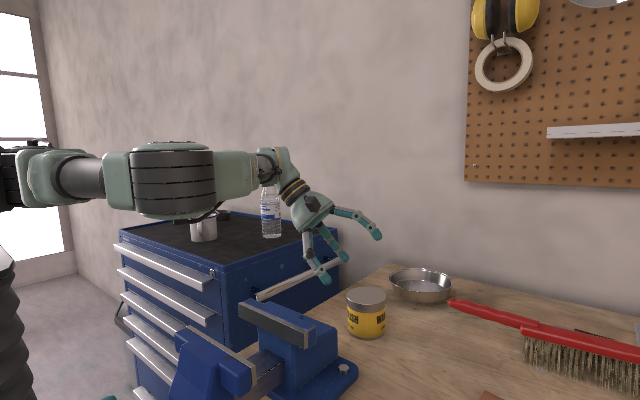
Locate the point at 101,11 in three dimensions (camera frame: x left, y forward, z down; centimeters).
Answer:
(147.5, 221.5, -127.2)

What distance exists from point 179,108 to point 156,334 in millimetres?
1154

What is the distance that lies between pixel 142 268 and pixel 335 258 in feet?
2.163

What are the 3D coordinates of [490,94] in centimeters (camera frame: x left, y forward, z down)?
(-40.5, 78.0, -25.1)

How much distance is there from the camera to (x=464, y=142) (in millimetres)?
855

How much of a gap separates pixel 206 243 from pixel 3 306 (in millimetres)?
569

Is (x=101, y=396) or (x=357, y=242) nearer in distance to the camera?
(x=357, y=242)

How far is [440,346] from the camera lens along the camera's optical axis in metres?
0.600

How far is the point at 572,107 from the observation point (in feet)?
2.253

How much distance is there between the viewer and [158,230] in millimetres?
1223

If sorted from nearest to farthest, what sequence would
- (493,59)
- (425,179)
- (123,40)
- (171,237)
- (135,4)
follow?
(493,59), (425,179), (171,237), (135,4), (123,40)

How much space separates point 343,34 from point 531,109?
59.8 centimetres

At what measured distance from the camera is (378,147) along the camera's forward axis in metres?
1.017

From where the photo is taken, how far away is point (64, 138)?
3.186 m

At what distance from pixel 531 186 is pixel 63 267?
13.879 feet

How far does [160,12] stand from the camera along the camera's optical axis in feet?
5.681

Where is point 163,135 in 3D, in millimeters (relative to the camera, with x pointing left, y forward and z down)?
(904, 1895, -373)

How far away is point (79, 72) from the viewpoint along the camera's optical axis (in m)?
2.657

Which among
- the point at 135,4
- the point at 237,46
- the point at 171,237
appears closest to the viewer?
the point at 171,237

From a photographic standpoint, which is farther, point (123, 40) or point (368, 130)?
point (123, 40)

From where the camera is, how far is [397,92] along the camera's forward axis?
95.3 centimetres

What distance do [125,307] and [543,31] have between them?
2042 mm

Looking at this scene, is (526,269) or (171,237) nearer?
(526,269)
